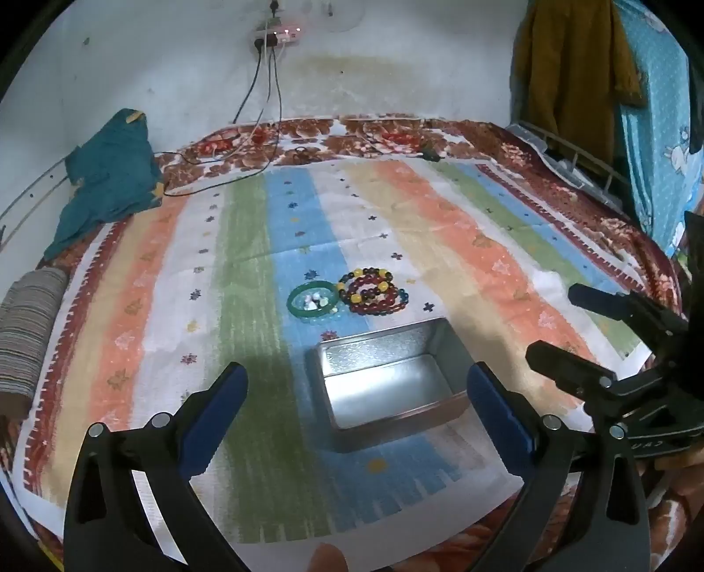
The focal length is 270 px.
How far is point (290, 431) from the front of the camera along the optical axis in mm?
237

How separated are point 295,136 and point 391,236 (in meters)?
0.651

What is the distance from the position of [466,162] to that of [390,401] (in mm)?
893

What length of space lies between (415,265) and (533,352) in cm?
32.1

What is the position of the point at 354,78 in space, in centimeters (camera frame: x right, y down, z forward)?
(-0.8, -82.1, 81.4)

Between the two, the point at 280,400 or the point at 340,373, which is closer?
the point at 280,400

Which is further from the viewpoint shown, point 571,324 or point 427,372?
point 571,324

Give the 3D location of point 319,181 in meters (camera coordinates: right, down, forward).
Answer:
(-0.095, -0.279, 0.647)

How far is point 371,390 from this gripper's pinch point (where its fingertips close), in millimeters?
165

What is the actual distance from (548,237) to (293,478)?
707 mm

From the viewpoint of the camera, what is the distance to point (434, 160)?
810 mm

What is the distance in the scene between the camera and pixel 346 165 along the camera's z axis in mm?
727

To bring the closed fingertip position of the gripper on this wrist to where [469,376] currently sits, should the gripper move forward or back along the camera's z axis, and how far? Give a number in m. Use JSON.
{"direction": "back", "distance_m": 0.026}

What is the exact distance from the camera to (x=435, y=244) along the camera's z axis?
468 mm

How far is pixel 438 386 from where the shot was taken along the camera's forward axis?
28.3cm

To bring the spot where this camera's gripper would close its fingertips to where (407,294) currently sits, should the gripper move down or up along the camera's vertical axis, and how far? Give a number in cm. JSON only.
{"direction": "up", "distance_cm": 2.9}

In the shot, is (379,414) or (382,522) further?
(379,414)

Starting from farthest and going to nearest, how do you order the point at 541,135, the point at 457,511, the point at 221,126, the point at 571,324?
the point at 541,135, the point at 221,126, the point at 571,324, the point at 457,511

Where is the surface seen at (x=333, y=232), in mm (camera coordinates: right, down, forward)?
(-42, -104, 482)

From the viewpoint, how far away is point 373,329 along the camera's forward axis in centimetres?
34.5

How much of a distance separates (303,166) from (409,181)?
30.8 cm

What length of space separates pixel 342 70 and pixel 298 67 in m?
0.171

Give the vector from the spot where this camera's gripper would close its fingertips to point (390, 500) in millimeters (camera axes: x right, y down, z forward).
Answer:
(29, 143, 45)

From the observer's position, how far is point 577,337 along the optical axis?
1.059 feet

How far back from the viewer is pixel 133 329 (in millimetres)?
305

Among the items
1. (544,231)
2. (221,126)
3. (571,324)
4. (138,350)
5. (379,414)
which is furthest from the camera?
(221,126)

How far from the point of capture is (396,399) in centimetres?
27.2
